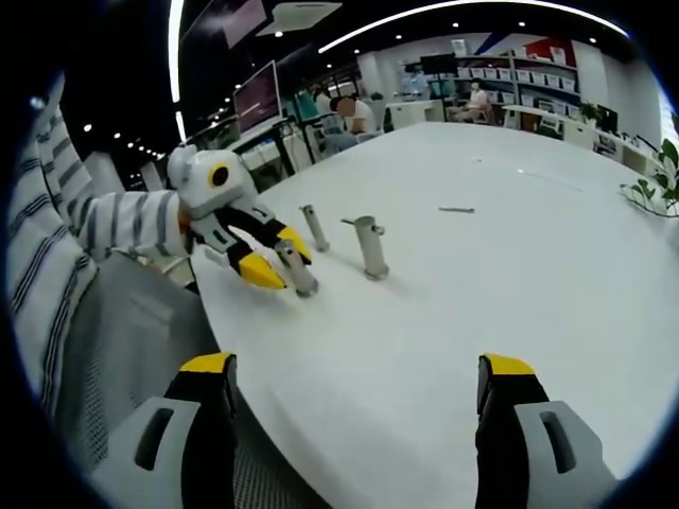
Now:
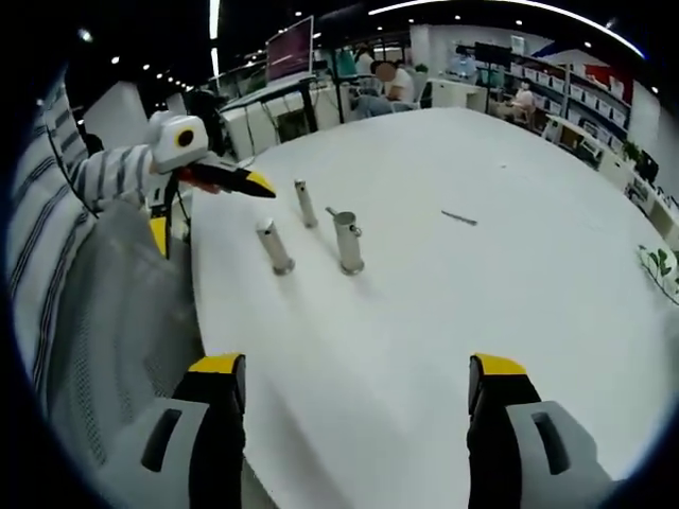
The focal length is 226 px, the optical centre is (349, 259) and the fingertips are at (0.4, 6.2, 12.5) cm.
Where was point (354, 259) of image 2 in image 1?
[379, 264]
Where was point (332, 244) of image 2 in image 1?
[352, 256]
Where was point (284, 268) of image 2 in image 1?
[308, 290]
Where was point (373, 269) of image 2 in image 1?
[398, 270]
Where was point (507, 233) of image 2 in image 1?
[502, 212]
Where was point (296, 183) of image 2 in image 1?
[303, 209]
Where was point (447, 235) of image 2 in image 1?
[450, 227]
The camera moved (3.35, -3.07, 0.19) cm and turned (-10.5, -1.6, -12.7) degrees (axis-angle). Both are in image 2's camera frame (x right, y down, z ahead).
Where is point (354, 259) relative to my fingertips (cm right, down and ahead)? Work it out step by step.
Same point in image 1: (379, 264)
Lens distortion: small
Corrected for the turn = (379, 264) rotated by (10.5, 1.6, 12.7) degrees = (389, 230)
Disparity in x = 389 - 354 = 35 px
Pixels from centre = 389 - 349 = 40 px
Depth = (focal length * move right - pixels from centre * move ahead) / disparity = (226 * 3.35 - 40 * 0.19) / 35 = (757.1 - 7.6) / 35 = 749.5 / 35 = 21.4 cm
Right of the camera = (x - centre x) * depth / focal length = (354 - 349) * 21.4 / 226 = 0.5 cm
Down from the camera = (y - centre y) * depth / focal length = (259 - 259) * 21.4 / 226 = 0.0 cm
Offset = (right, down, depth) - fingertips = (0.5, 0.0, 21.4) - (0.4, 6.2, 12.5) = (0.1, -6.2, 8.9) cm
Is that point where the fingertips would close? no
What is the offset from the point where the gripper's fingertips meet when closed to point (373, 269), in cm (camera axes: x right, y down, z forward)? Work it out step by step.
Same point in image 1: (398, 270)
Lens distortion: small
Corrected for the turn = (398, 270) rotated by (10.5, 1.6, 12.7) degrees = (406, 240)
Disparity in x = 406 - 373 = 33 px
Pixels from centre = 406 - 349 = 57 px
Depth = (focal length * move right - pixels from centre * move ahead) / disparity = (226 * 3.35 - 57 * 0.19) / 33 = (757.1 - 10.83) / 33 = 746.27 / 33 = 22.6 cm
Right of the camera = (x - centre x) * depth / focal length = (373 - 349) * 22.6 / 226 = 2.4 cm
Down from the camera = (y - centre y) * depth / focal length = (269 - 259) * 22.6 / 226 = 1.0 cm
Offset = (right, down, depth) - fingertips = (2.4, 1.0, 22.6) - (0.4, 6.2, 12.5) = (2.0, -5.2, 10.1) cm
Is that point where the fingertips would close? no
